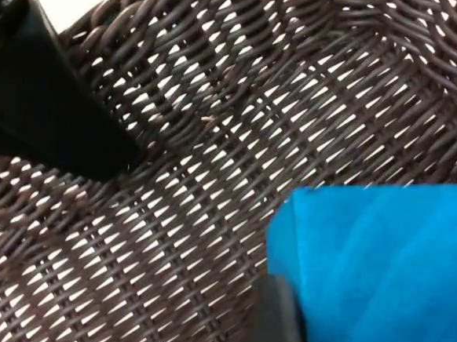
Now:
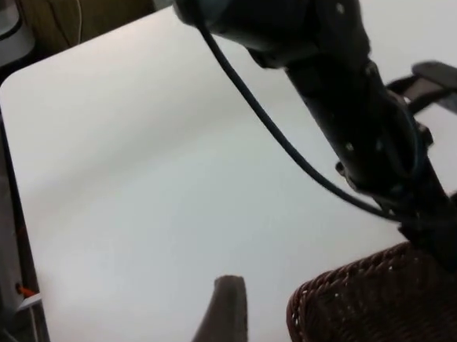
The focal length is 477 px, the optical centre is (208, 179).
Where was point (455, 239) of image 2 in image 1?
moved
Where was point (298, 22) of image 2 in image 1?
moved
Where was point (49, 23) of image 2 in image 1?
out of view
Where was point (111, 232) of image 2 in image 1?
out of view
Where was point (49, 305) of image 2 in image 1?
out of view
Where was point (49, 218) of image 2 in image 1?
out of view
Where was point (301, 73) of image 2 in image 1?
moved
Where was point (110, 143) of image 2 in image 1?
out of view
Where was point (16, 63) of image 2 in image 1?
out of view
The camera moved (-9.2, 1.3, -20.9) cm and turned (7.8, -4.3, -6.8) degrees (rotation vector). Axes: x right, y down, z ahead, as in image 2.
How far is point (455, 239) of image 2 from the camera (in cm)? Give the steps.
Match in image 1: it moved, so can't triangulate
Depth ≈ 37.1 cm
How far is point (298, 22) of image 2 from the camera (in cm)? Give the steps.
Match in image 1: it moved, so can't triangulate
Depth ≈ 29.6 cm
